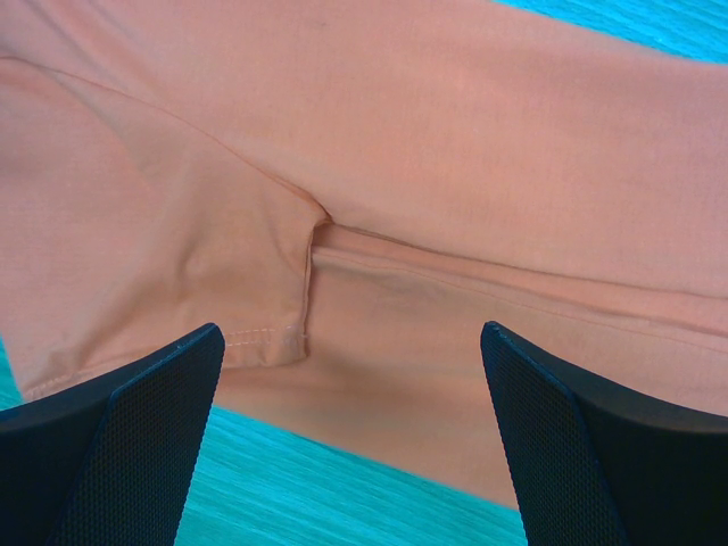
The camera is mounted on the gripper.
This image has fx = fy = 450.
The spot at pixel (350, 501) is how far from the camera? 227 mm
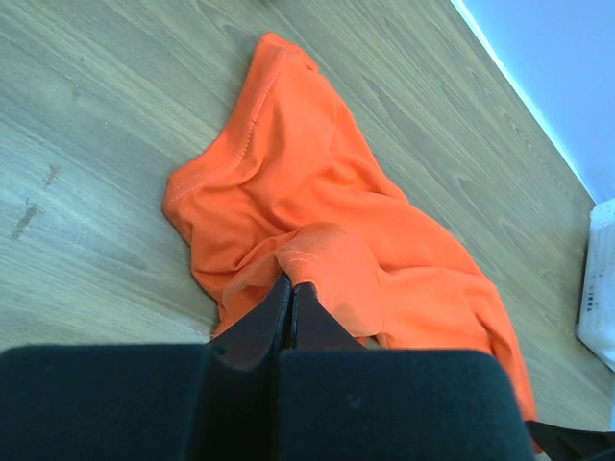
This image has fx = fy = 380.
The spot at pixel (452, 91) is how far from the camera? 506 mm
